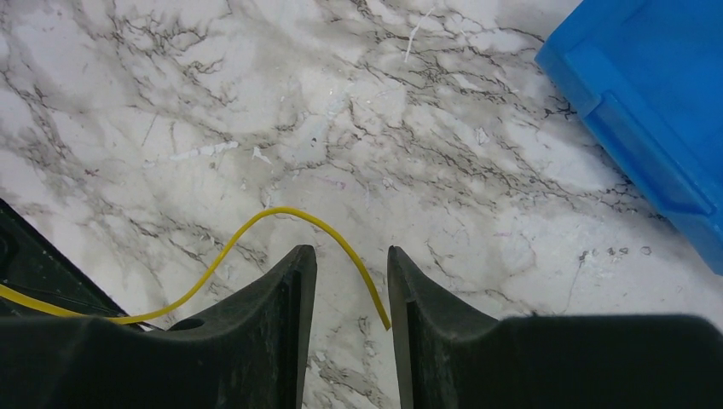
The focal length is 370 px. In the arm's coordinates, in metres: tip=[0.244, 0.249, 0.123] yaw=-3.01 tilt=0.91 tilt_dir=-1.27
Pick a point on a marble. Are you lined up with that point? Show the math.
Marble: at (373, 112)
Where the gripper would land if lowered vertically: (390, 237)
Offset right in the image ≈ -0.012 m
Offset up in the image ≈ 0.086 m
Image right, in the arm's axes = (cos(yaw), sin(yaw)) = (cos(-3.01), sin(-3.01)) = (-0.991, -0.131)
Image up, in the arm's axes = (-sin(yaw), cos(yaw)) = (0.131, -0.991)
Move = offset right * image right + offset up * image up = -0.012 * (-0.991, -0.131) + 0.086 * (0.131, -0.991) = (0.023, -0.084) m
New position = tip + move = (0.244, 0.249) + (0.023, -0.084) = (0.267, 0.165) m
Length of the move = sqrt(0.023^2 + (-0.084)^2) = 0.087 m
Lined up (within 0.02 m)? 0.087 >= 0.02, so no
